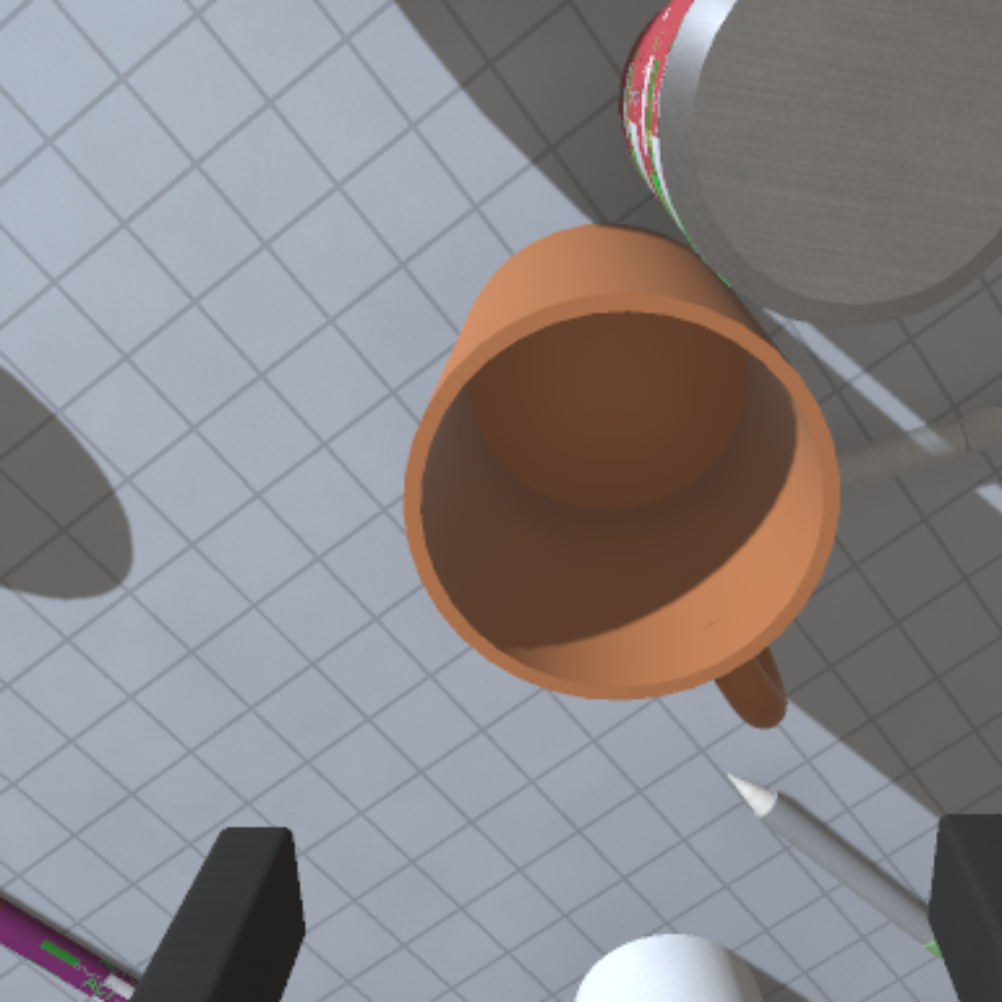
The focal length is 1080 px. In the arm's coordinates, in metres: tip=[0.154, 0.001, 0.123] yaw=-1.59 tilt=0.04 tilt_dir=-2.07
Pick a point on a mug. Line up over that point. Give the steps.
Mug: at (622, 476)
Where the gripper would land: (594, 456)
Gap right in the image: about 0.007 m
Gap up in the image: about -0.006 m
Image right, in the arm's axes = (cos(yaw), sin(yaw)) = (cos(-1.59), sin(-1.59)) = (-0.019, -1.000)
Image up, in the arm's axes = (-sin(yaw), cos(yaw)) = (1.000, -0.019)
Move = gap right * image right + gap up * image up = 0.007 * (-0.019, -1.000) + (-0.006) * (1.000, -0.019) = (-0.006, -0.007) m
Target = tip + move = (0.154, 0.001) + (-0.006, -0.007) = (0.148, -0.006) m
Length of the move = sqrt((-0.006)^2 + (-0.007)^2) = 0.009 m
Lined up already (within 0.02 m)? 0.009 < 0.02, so yes
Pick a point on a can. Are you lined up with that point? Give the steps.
Can: at (844, 144)
Where the gripper would land: (594, 456)
Gap right in the image: about 0.030 m
Gap up in the image: about 0.085 m
Image right, in the arm's axes = (cos(yaw), sin(yaw)) = (cos(-1.59), sin(-1.59)) = (-0.019, -1.000)
Image up, in the arm's axes = (-sin(yaw), cos(yaw)) = (1.000, -0.019)
Move = gap right * image right + gap up * image up = 0.030 * (-0.019, -1.000) + 0.085 * (1.000, -0.019) = (0.084, -0.032) m
Target = tip + move = (0.154, 0.001) + (0.084, -0.032) = (0.238, -0.031) m
Length of the move = sqrt(0.084^2 + (-0.032)^2) = 0.090 m
Lined up (within 0.02 m)? 0.090 >= 0.02, so no
